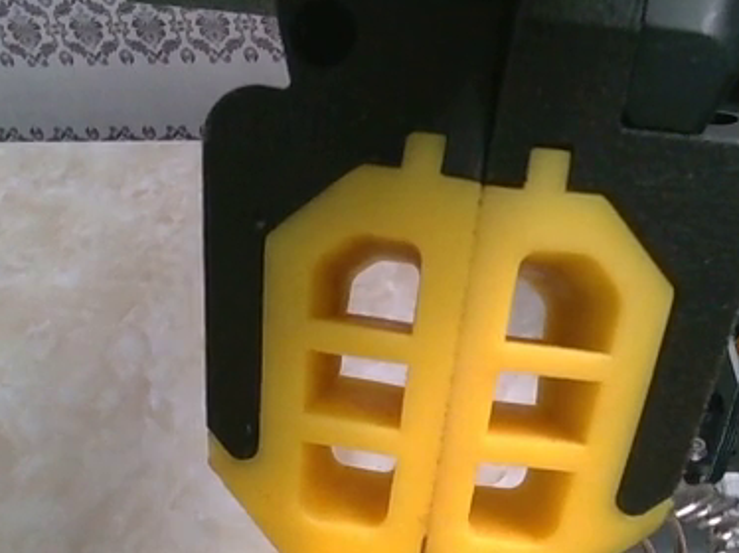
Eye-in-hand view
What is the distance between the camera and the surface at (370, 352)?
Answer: It's 3.1 inches away.
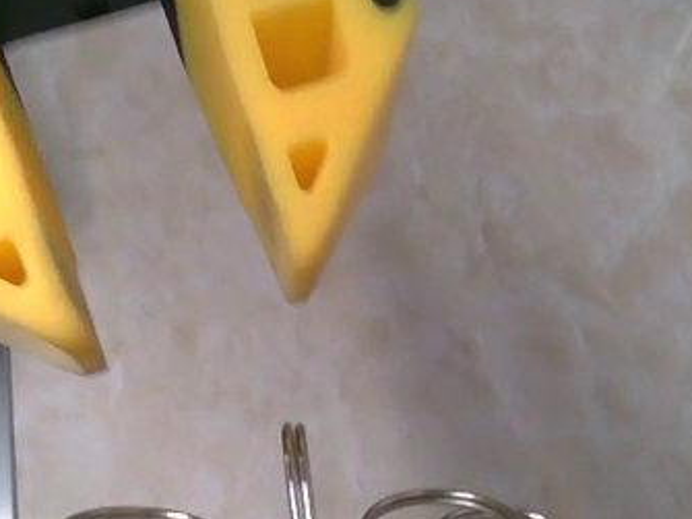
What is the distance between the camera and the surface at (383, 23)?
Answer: It's 4.0 inches away.
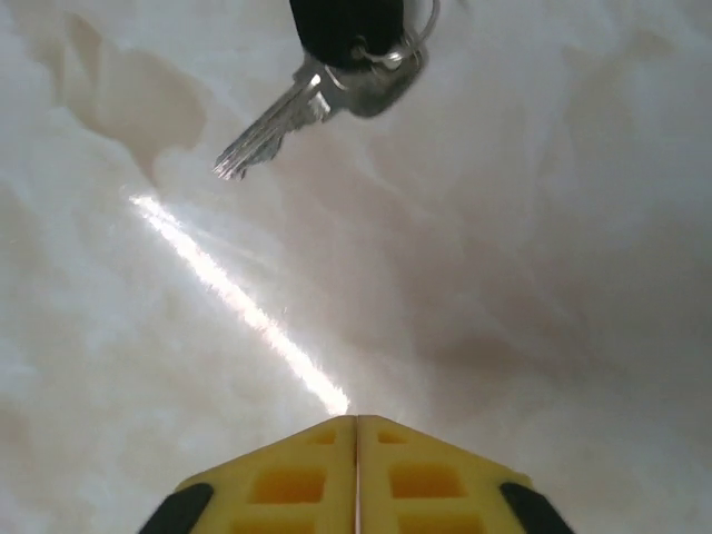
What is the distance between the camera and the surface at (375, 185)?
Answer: It's 3.9 inches away.
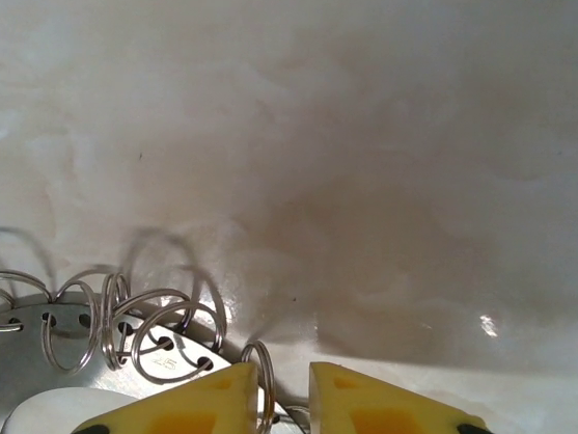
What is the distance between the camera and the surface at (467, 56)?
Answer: It's 3.1 inches away.
